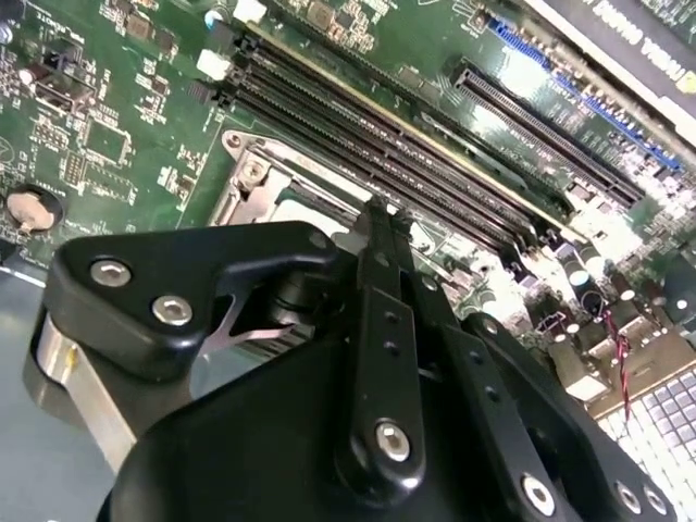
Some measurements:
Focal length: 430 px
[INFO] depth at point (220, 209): 18.6 centimetres
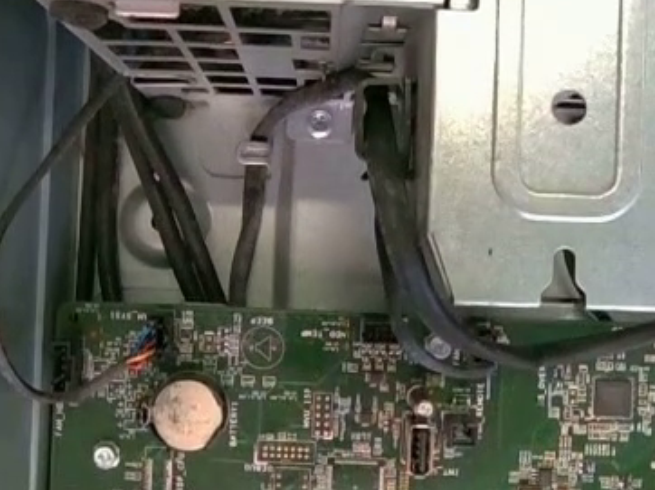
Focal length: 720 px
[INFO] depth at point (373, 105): 14.8 centimetres
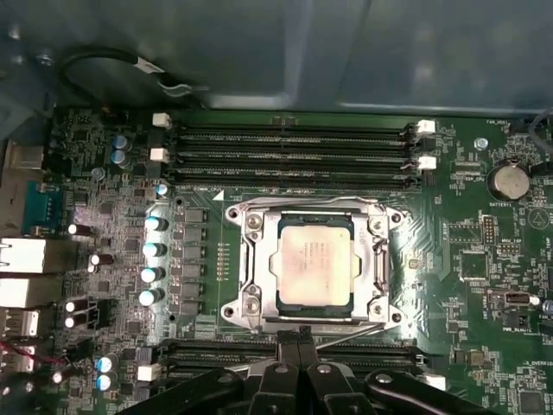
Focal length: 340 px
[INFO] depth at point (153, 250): 18.8 centimetres
